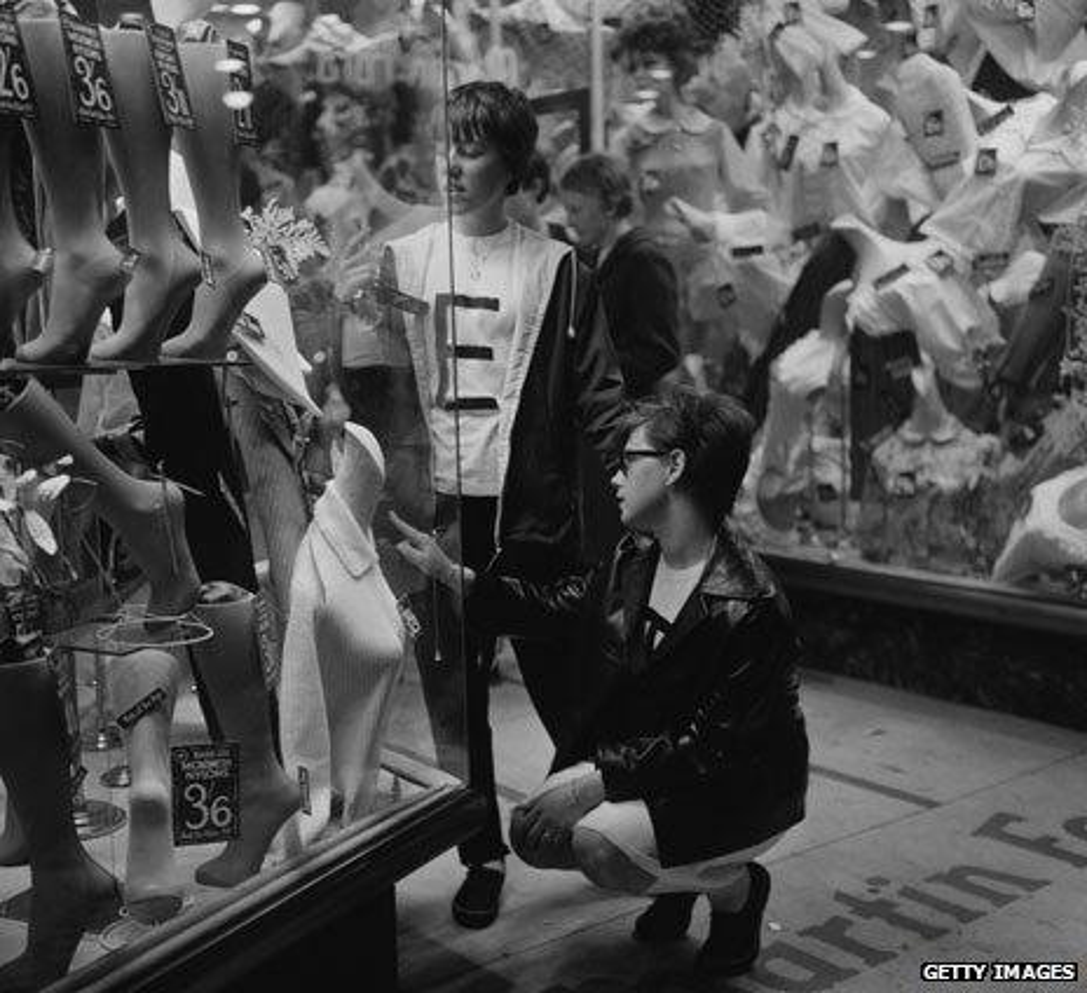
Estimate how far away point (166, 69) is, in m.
1.848
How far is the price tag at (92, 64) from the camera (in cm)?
173.1
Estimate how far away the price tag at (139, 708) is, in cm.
186.4
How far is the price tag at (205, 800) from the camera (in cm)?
191.9
